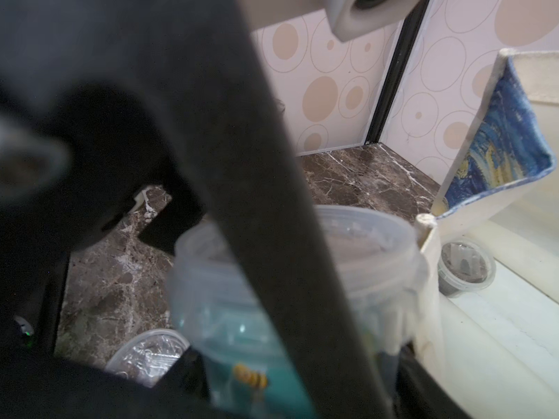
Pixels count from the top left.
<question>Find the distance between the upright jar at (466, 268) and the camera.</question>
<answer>29.2 cm</answer>
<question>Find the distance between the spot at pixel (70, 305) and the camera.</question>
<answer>28.5 cm</answer>
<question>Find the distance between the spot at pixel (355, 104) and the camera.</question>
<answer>64.4 cm</answer>
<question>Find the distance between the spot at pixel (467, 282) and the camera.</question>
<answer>28.1 cm</answer>
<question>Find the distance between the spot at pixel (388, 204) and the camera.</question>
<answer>47.0 cm</answer>
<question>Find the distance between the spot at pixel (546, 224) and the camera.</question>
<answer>25.4 cm</answer>
